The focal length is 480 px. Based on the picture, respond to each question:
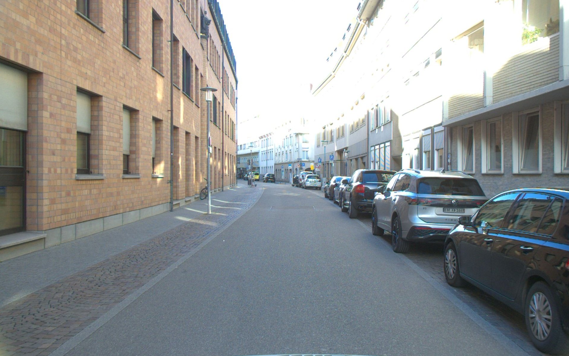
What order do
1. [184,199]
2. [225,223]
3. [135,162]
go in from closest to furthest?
[225,223] → [135,162] → [184,199]

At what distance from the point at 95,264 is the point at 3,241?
176 centimetres

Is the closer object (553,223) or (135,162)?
(553,223)

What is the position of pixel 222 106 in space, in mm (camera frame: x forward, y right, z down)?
(42573, -5449, -6023)

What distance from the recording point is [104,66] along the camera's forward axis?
13020mm

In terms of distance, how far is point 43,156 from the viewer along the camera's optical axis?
1004 centimetres

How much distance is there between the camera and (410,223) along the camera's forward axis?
9.14 m

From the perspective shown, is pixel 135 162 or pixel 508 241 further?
pixel 135 162

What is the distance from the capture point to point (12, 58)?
8880 mm

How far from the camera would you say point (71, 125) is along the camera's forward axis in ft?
36.6

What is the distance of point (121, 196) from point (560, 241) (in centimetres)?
1241

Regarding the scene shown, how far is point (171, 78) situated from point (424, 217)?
14.1 metres

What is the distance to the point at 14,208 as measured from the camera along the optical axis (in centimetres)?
1005

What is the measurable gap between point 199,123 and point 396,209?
19.6 m

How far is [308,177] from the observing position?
164ft

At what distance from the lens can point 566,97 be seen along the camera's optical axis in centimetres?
1028

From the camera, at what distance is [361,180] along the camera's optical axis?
1640 centimetres

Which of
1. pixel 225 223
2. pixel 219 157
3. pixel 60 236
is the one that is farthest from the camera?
pixel 219 157

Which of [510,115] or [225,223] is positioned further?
[225,223]

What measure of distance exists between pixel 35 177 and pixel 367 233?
7736 millimetres

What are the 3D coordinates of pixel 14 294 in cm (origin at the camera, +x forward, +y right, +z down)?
(665, -370, 152)

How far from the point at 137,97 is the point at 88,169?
12.0ft

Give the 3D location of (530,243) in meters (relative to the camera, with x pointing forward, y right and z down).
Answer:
(4.86, 2.50, 0.63)
